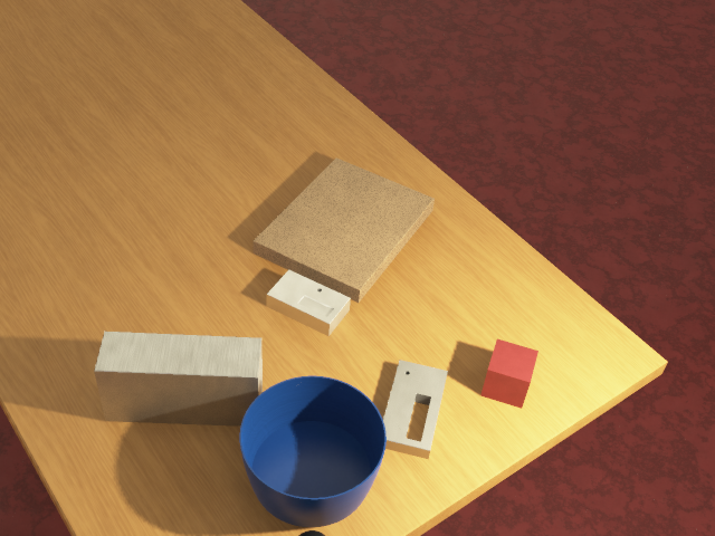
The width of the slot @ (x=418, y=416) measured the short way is 1.8 centimetres.
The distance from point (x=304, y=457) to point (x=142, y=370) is 20.8 centimetres.
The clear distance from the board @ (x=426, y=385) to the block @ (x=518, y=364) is 4.6 centimetres.
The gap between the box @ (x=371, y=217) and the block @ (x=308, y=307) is 1.8 centimetres.
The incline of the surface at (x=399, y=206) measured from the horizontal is 0°.
